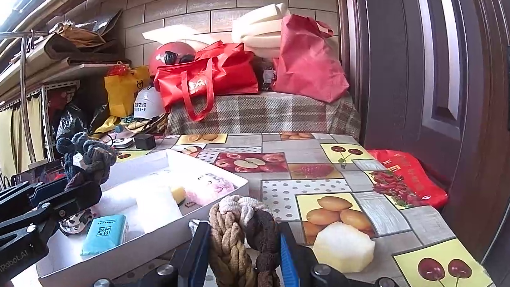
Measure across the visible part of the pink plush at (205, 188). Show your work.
Physical span ≈ 6.3 cm
Opposite edges: (187, 198), (225, 179)
Span in the image = √((225 - 187)² + (198 - 179)²) = 42 px
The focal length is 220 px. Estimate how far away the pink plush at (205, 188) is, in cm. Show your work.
Depth = focal length × physical span / span in the image = 220 × 6.3 / 42 = 33.0 cm
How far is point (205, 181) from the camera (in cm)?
31.1
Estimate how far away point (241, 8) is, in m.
0.913
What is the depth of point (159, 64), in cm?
84.9
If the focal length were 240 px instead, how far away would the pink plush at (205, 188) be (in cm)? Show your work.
Depth = focal length × physical span / span in the image = 240 × 6.3 / 42 = 36.0 cm
